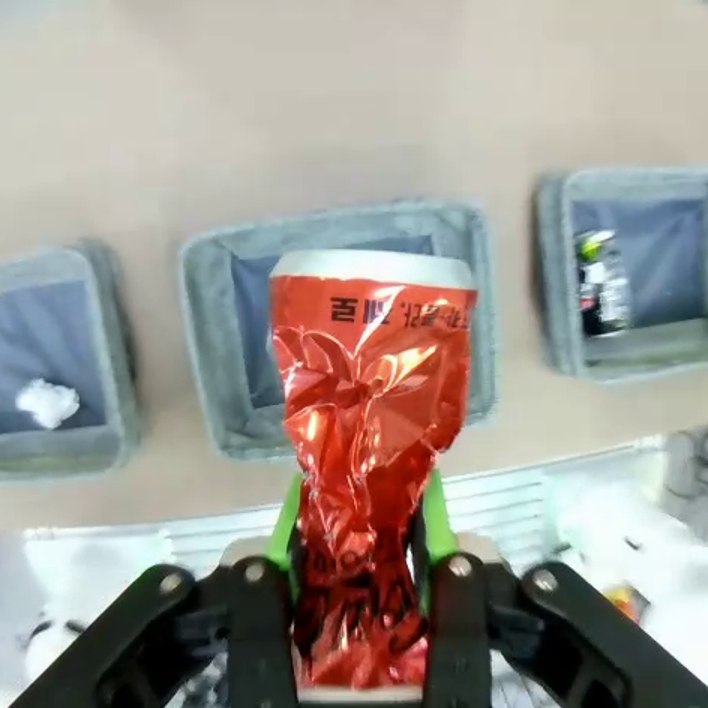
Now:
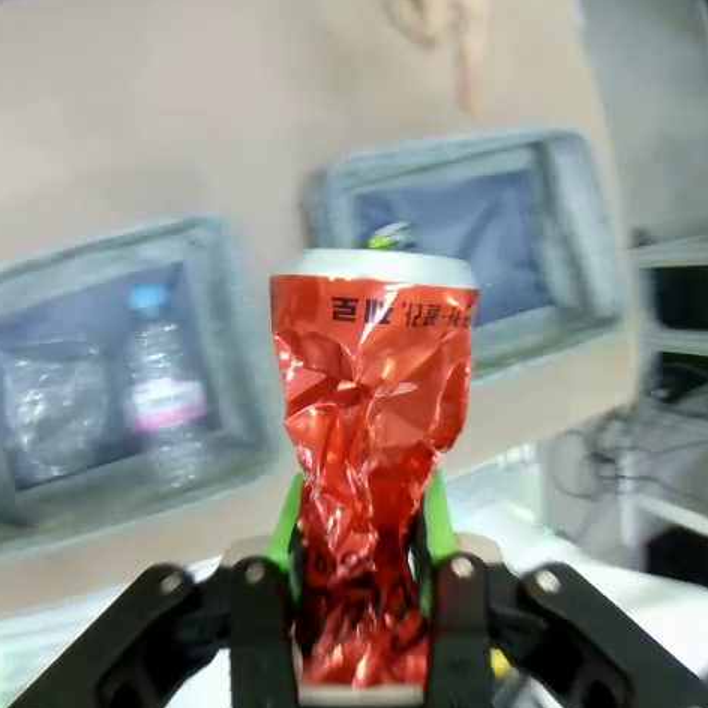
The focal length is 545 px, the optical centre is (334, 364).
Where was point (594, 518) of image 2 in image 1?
[687, 516]
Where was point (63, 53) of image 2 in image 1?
[334, 33]
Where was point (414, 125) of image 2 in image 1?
[622, 147]
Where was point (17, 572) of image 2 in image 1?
[231, 477]
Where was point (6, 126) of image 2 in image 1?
[279, 91]
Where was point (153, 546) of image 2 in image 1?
hidden
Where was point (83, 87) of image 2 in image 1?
[352, 68]
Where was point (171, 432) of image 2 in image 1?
hidden
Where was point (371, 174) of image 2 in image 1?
[589, 188]
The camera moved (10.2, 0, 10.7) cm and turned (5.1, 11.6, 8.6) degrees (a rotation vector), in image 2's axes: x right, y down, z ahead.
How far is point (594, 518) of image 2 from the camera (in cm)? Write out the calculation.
In image 1: (687, 516)
Lens distortion: too large to triangulate
Estimated depth ≈ 184.7 cm
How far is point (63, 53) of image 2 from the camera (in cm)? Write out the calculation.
In image 1: (334, 33)
Lens distortion: too large to triangulate
Estimated depth ≈ 40.8 cm
